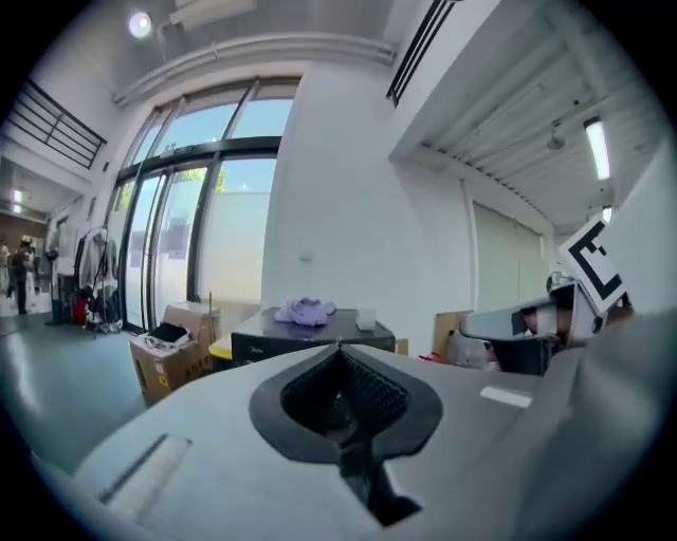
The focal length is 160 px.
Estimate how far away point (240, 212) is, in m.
1.531
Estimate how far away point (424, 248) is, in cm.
147.9
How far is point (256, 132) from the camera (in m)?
1.583
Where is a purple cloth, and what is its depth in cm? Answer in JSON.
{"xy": [309, 313], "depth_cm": 65.6}
